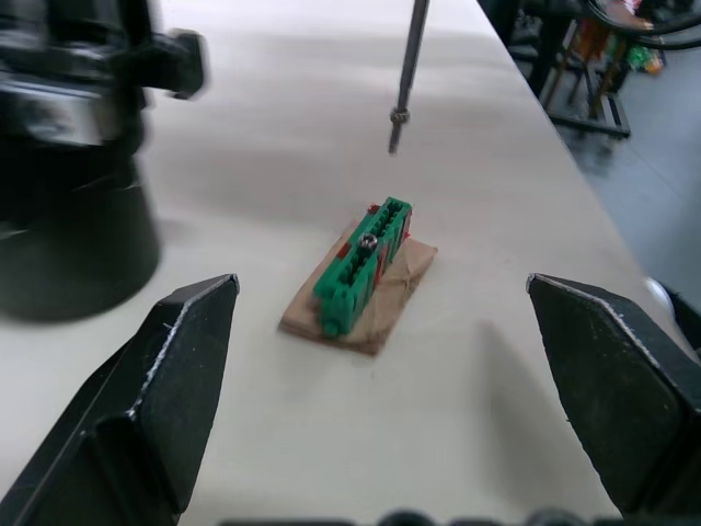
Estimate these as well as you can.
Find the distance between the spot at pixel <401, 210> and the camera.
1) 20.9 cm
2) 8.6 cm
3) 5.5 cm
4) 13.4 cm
4)
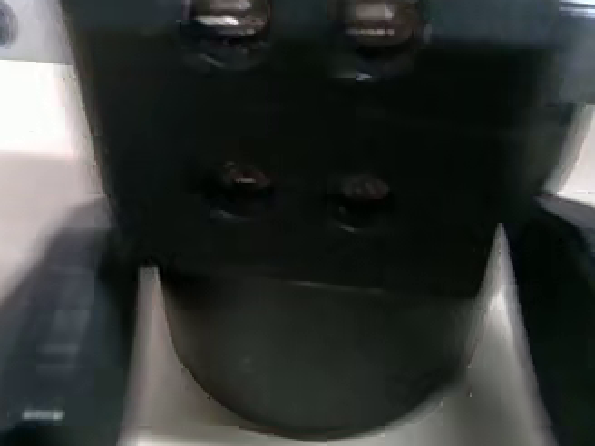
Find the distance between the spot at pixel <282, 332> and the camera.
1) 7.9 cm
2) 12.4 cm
1)
